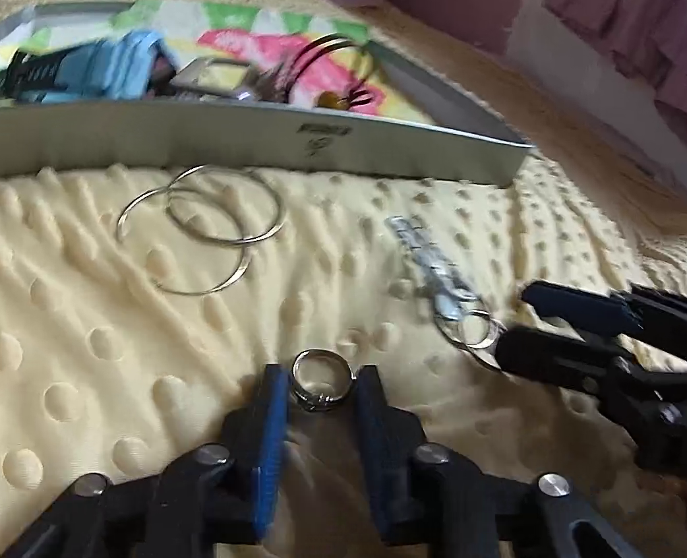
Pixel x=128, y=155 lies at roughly 0.134 m from the camera.
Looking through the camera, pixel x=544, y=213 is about 0.247 m away.
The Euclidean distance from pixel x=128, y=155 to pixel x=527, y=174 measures 0.297 m.
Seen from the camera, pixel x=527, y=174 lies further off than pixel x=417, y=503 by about 0.239 m.
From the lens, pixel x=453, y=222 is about 0.189 m away.
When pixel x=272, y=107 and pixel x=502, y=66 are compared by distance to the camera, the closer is pixel x=272, y=107.
